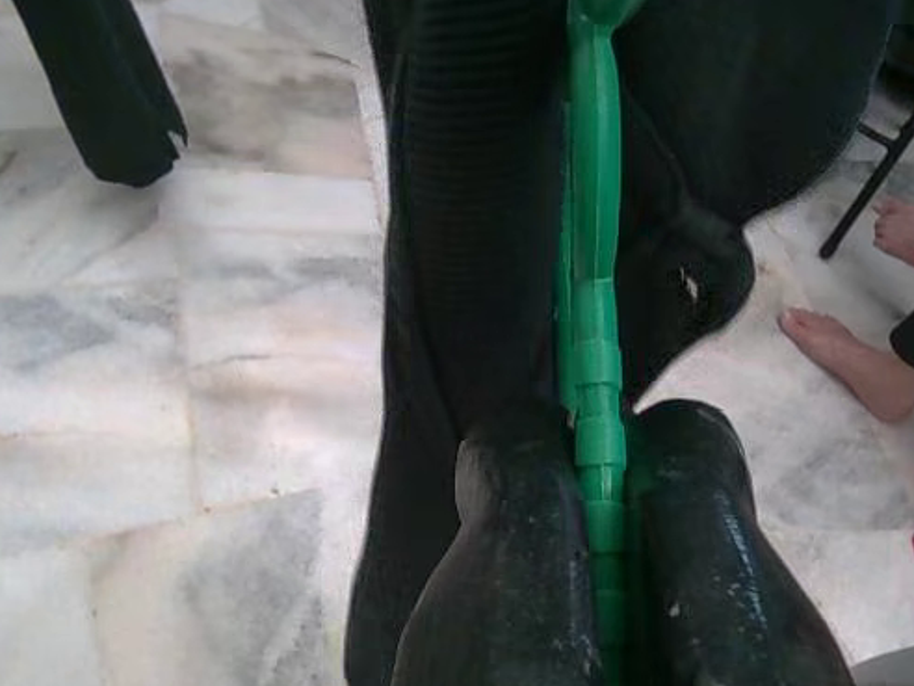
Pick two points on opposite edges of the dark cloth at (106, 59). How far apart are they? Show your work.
Real size ≈ 12.1 cm
Edge pixels: (50, 85), (147, 41)
Size in the image = √((147 - 50)² + (85 - 41)²) = 107 px
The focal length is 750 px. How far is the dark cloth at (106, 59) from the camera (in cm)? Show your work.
Depth = focal length × real size / size in the image = 750 × 12.1 / 107 = 84.8 cm
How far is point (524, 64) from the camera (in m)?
0.089
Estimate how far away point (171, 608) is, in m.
0.782
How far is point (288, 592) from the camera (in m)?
0.811
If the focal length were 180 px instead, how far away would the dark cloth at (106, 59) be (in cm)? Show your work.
Depth = focal length × real size / size in the image = 180 × 12.1 / 107 = 20.4 cm
